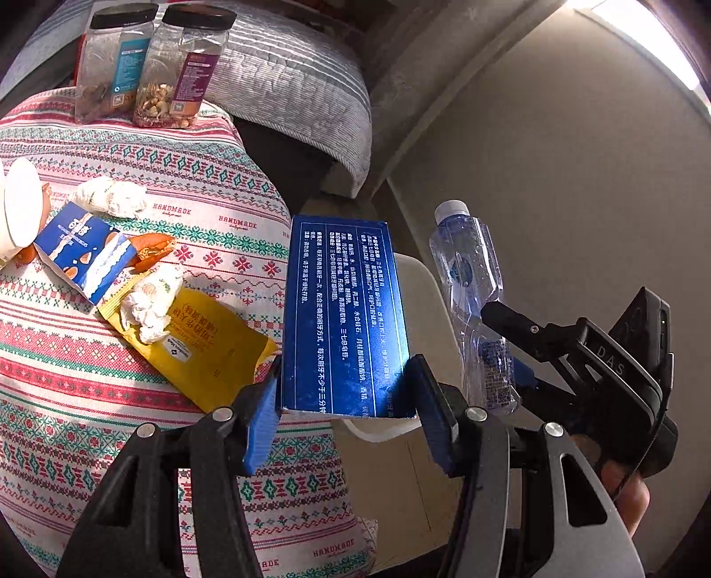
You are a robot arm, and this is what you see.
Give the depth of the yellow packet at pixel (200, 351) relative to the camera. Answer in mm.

174 mm

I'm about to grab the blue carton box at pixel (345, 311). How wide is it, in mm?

54 mm

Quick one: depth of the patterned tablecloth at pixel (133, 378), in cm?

14.5 cm

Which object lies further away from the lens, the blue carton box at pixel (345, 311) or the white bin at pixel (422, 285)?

The white bin

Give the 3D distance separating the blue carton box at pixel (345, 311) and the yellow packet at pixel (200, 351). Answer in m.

0.124 m

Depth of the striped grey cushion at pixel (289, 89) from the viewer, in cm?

32.3 cm

